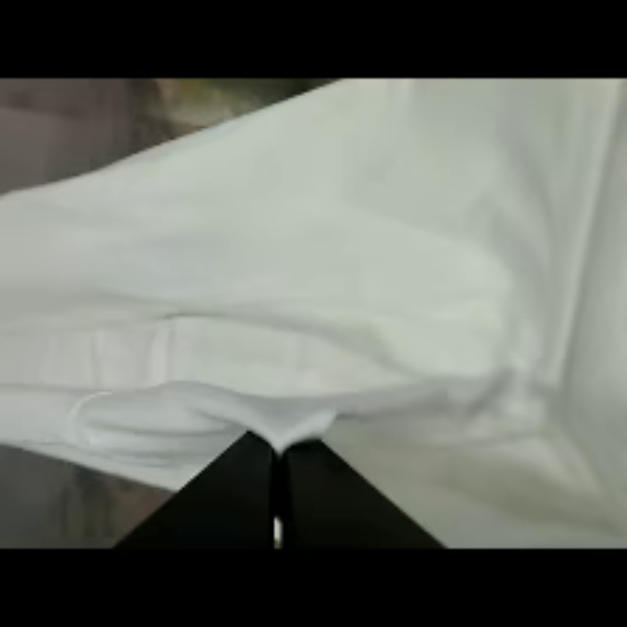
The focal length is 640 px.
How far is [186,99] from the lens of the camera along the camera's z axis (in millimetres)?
434

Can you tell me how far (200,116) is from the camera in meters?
0.425

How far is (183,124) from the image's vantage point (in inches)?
17.19

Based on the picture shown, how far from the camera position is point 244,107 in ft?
1.293

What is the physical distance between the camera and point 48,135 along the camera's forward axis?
0.544 meters

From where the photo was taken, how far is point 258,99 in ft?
1.269

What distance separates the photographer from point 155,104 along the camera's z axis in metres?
0.457
